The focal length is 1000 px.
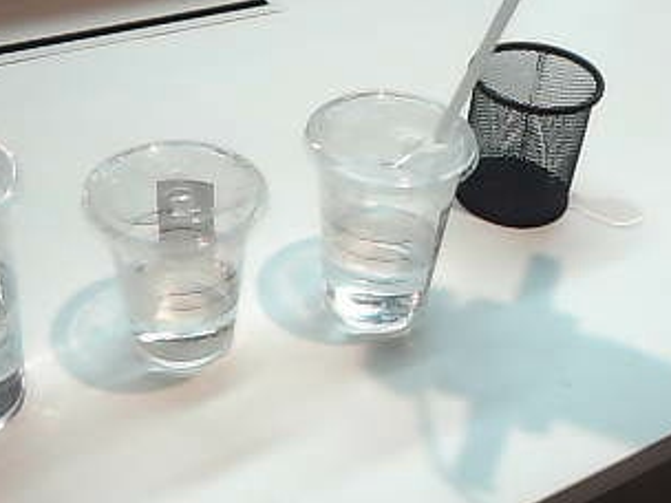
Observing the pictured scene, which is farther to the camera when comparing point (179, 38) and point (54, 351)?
point (179, 38)

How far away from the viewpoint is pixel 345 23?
92.4cm

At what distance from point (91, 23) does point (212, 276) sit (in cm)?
44.5

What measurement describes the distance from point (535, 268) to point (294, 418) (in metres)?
0.209

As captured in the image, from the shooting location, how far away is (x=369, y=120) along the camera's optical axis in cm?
57.3

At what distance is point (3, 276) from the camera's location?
0.494 meters

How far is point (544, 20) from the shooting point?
95.4 cm

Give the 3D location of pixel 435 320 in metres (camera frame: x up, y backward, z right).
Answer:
(-0.043, -0.622, 0.063)

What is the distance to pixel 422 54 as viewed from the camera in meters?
0.888

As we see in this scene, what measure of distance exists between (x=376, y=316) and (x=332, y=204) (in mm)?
81

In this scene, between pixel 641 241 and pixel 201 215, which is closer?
pixel 201 215

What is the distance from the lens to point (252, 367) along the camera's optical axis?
583 mm

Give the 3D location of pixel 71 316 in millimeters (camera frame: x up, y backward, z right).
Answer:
(-39, -608, -159)

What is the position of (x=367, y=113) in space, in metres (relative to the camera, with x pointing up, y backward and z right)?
(0.080, -0.575, 0.018)

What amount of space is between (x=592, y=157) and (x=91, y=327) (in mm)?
405

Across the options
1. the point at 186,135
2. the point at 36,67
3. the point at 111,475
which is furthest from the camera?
the point at 36,67

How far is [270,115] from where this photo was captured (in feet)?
2.606

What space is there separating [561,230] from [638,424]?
0.176 metres

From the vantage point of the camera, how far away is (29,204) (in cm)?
68.8

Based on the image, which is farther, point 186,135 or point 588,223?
point 186,135

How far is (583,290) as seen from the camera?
653 mm

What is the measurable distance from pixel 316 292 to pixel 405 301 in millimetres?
68

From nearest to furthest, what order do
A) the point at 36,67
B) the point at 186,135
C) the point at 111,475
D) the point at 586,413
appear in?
the point at 111,475, the point at 586,413, the point at 186,135, the point at 36,67
